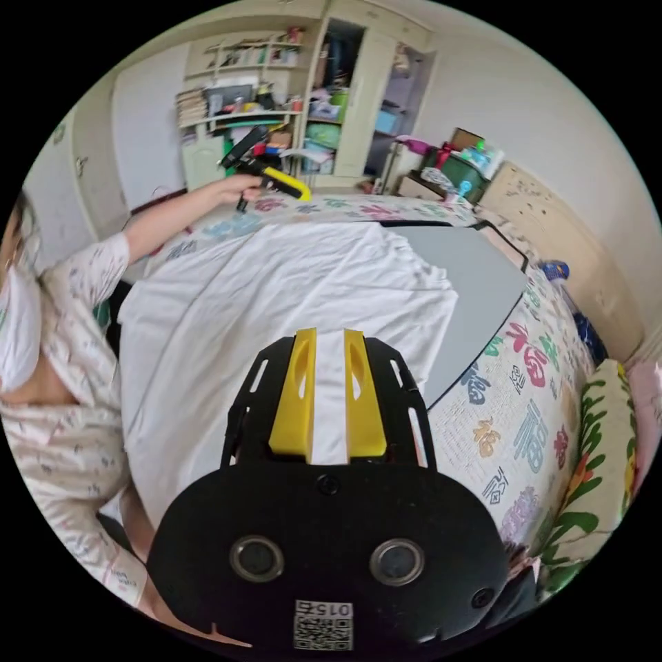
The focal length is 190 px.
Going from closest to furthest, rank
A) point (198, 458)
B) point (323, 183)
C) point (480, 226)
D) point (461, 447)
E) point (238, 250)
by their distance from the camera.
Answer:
point (198, 458) → point (461, 447) → point (238, 250) → point (480, 226) → point (323, 183)

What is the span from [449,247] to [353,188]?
9.442 feet

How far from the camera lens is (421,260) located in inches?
25.67

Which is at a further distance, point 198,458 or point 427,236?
point 427,236

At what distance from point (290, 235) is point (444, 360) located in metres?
0.575

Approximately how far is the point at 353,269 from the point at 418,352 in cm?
29.8

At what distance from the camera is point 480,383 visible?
0.421 m

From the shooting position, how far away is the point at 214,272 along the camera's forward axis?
1.460 feet

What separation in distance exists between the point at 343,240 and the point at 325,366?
480mm

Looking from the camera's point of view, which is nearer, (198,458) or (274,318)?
(198,458)

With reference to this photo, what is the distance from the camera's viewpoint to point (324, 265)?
51.7 centimetres

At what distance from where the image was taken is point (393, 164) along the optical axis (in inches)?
80.41

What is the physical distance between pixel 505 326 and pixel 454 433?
51.1 centimetres

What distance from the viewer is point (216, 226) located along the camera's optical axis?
0.638 meters

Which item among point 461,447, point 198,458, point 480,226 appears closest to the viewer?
point 198,458

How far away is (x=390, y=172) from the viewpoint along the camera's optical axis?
2162 millimetres

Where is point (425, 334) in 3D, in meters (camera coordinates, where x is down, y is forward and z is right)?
(0.001, 0.439, 0.229)

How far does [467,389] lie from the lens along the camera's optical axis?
16.08 inches

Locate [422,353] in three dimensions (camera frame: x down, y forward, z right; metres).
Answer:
(0.043, 0.407, 0.205)

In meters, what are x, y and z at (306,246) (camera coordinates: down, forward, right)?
(-0.265, 0.550, -0.074)

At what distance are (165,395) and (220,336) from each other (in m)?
0.162

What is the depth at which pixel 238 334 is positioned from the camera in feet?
1.178

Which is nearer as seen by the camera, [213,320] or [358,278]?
[213,320]
